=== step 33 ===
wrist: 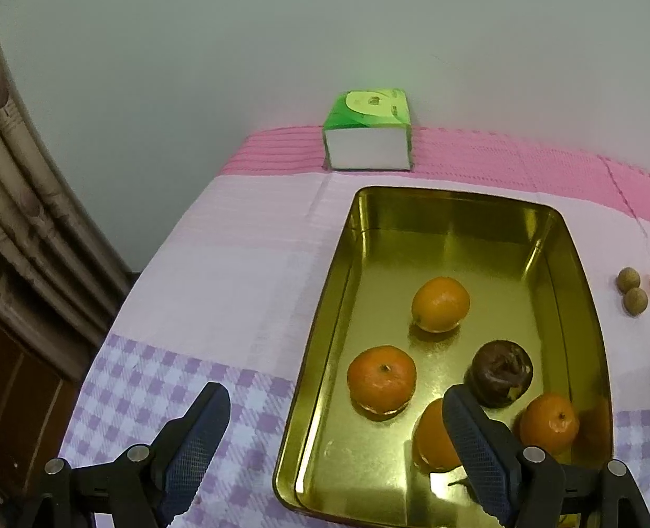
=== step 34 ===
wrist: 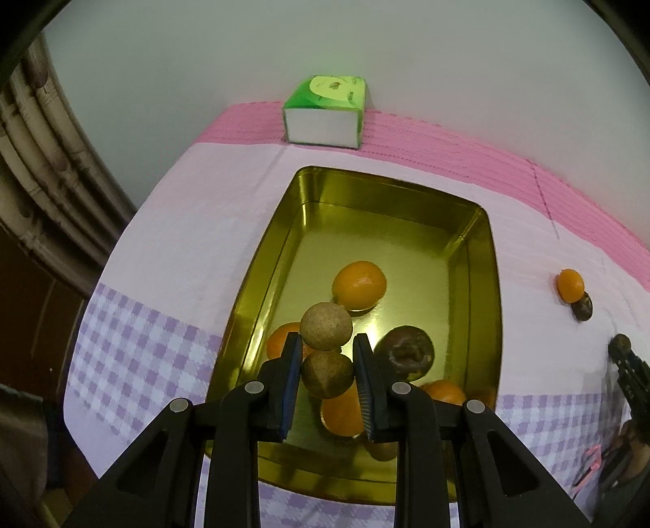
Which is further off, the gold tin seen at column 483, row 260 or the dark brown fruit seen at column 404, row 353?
the gold tin
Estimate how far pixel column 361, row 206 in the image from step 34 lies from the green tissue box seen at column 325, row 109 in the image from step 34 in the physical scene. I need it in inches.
5.2 inches
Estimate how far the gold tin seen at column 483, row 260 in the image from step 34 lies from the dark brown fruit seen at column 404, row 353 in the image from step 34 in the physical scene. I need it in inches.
4.1 inches
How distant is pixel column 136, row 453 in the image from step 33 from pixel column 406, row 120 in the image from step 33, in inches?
14.1 inches
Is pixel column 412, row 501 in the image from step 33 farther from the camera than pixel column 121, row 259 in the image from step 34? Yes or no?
no
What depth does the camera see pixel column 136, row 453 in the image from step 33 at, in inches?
2.5 inches
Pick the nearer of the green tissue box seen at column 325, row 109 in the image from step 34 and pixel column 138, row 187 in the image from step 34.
the green tissue box seen at column 325, row 109 in the image from step 34
